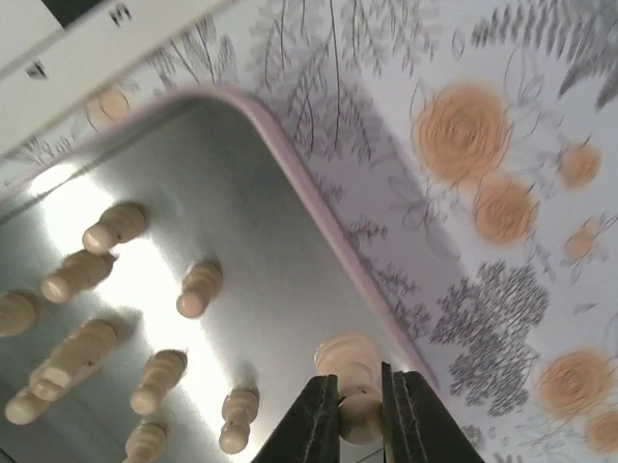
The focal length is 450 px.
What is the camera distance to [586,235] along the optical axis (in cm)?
19.5

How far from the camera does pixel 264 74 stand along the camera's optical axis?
176mm

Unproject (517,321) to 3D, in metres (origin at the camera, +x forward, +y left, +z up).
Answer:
(0.206, -0.102, -0.044)

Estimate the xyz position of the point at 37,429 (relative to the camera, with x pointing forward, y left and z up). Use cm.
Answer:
(21.0, 12.0, -8.8)

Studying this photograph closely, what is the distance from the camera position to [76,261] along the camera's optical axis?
0.178 metres

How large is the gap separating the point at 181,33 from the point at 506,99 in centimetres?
13.1

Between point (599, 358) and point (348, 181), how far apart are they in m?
0.161

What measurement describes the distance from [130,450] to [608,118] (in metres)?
0.255

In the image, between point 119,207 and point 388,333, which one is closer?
point 119,207

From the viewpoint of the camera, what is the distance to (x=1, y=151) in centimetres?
18.1

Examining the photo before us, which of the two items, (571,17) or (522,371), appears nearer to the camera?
(571,17)

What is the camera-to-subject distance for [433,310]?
204mm

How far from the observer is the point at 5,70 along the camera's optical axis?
174 millimetres

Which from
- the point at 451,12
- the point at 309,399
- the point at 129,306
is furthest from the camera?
the point at 129,306

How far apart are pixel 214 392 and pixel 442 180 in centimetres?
14.0

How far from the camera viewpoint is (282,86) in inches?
6.99

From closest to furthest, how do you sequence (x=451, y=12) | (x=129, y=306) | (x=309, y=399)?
(x=309, y=399) → (x=451, y=12) → (x=129, y=306)

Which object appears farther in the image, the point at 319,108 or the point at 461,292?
the point at 461,292

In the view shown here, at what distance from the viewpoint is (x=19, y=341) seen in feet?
0.653

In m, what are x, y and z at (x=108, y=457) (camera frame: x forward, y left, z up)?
(0.215, 0.092, -0.105)

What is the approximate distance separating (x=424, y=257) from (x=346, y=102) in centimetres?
7.6

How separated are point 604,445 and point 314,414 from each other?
0.242m

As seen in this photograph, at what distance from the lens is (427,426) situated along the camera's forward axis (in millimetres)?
65
